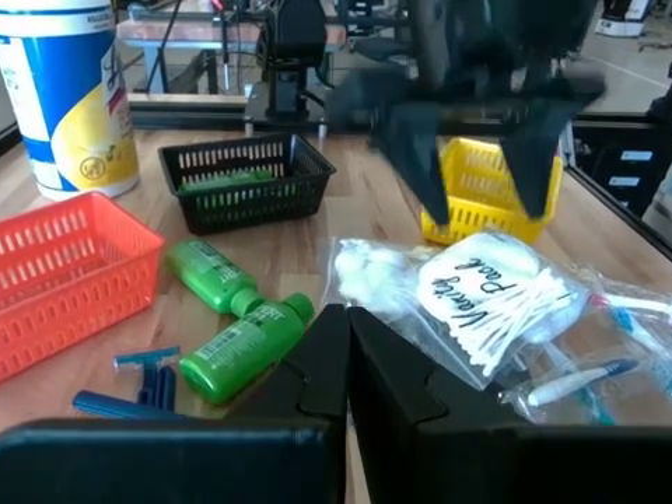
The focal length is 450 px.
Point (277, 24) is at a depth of 0.58 meters.
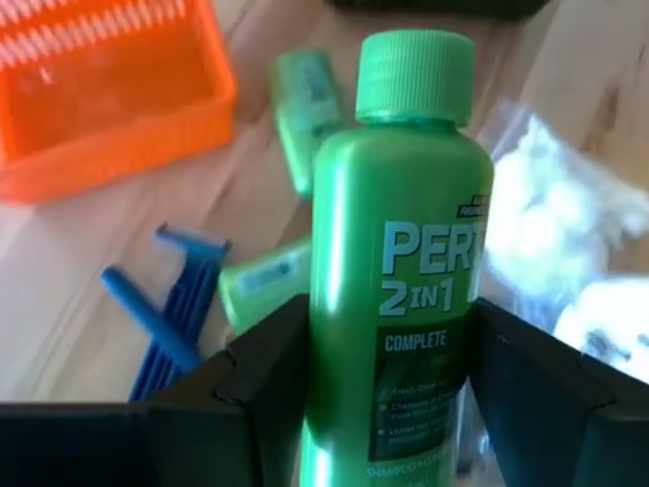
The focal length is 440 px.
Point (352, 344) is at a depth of 0.08 meters.
